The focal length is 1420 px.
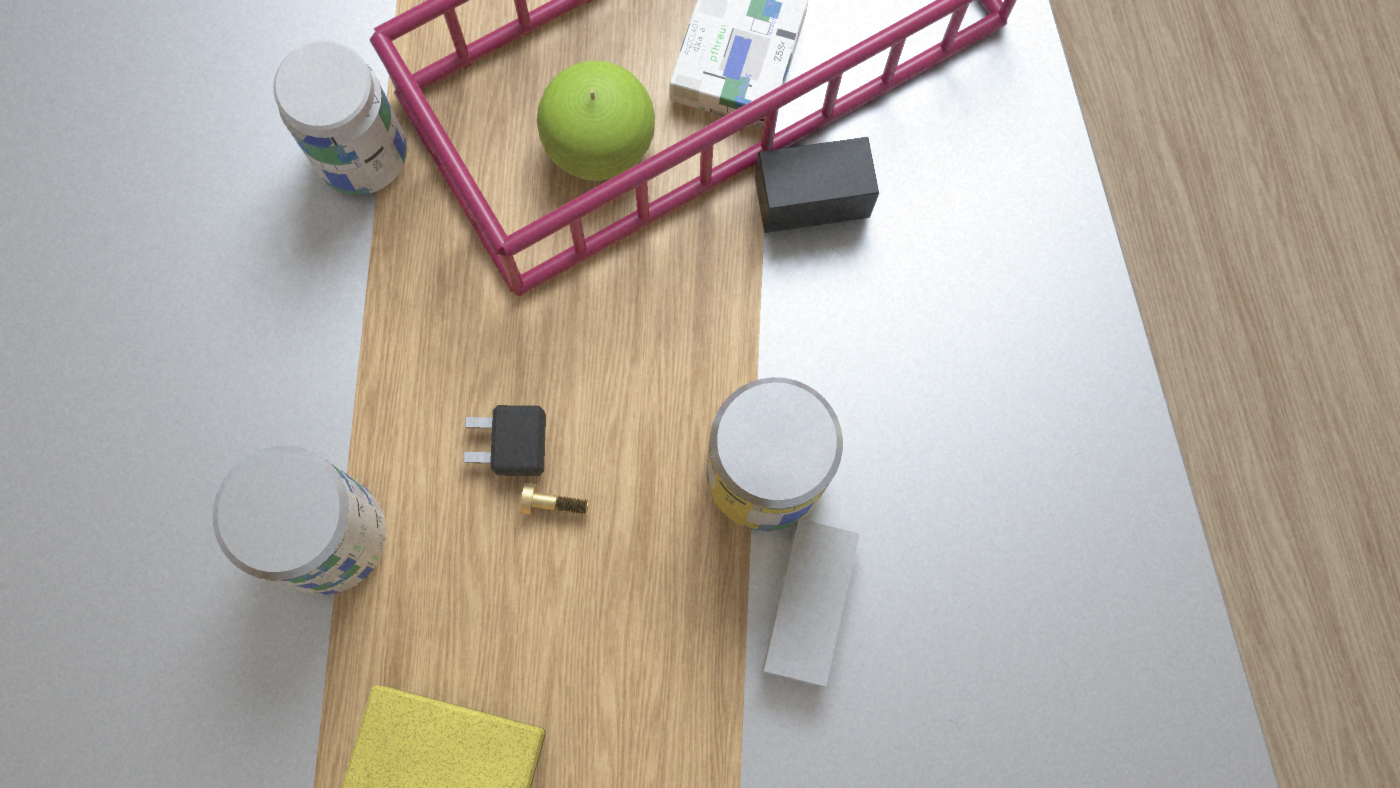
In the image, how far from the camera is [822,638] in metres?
0.84

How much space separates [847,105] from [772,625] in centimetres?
34.1

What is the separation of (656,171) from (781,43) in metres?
0.15

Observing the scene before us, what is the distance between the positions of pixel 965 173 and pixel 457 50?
0.34 metres

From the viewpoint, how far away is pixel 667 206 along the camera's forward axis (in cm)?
91.5

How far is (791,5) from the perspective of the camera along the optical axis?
3.053ft

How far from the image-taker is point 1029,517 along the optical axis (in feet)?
2.91

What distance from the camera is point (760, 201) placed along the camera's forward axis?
0.92 metres

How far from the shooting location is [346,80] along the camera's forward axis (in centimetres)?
82.9

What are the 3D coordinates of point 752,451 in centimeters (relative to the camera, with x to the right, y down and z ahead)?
(2.9, 3.2, 78.2)

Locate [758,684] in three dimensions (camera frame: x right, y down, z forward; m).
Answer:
(0.036, 0.176, 0.863)

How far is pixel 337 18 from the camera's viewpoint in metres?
0.95

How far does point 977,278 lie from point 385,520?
16.02 inches

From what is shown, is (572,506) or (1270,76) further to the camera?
(1270,76)

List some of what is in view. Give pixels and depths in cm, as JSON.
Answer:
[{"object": "jar", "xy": [340, 117], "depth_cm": 82.4}, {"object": "box", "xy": [816, 184], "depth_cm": 88.4}]

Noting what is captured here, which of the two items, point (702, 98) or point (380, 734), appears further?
point (702, 98)

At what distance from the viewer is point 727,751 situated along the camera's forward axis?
85.4 centimetres
